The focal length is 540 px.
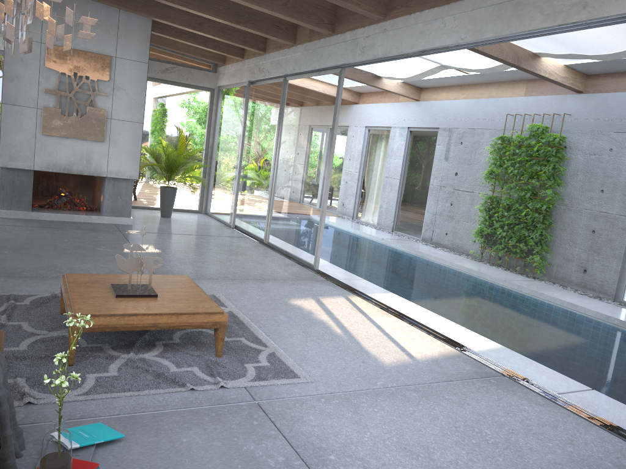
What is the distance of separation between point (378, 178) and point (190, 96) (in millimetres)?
5013

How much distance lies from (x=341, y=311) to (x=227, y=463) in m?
3.04

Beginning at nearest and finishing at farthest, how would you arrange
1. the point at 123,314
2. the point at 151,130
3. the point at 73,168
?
the point at 123,314 → the point at 73,168 → the point at 151,130

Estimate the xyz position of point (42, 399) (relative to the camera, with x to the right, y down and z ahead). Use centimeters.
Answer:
(-150, 92, 302)

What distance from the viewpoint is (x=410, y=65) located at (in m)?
10.0

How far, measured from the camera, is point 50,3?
26.5 ft

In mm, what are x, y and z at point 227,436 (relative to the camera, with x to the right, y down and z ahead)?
(-460, 1084, 2901)

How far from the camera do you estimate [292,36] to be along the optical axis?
800cm

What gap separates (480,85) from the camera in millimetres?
10716

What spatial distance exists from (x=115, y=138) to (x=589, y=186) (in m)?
7.57

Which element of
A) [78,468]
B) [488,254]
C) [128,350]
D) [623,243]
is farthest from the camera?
[488,254]

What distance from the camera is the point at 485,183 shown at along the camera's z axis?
10.0 meters

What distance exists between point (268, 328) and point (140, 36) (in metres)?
6.12

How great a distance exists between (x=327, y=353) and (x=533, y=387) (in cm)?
161

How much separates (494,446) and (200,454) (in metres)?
1.70

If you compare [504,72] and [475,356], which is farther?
[504,72]

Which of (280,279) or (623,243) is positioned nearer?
(280,279)

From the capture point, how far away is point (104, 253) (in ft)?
22.4

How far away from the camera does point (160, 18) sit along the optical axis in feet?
27.0

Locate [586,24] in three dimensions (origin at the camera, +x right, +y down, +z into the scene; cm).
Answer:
(197, -152, 390)

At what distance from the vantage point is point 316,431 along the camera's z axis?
3.08 meters

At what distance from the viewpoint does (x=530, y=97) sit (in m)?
9.50

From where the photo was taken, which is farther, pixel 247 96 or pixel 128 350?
pixel 247 96
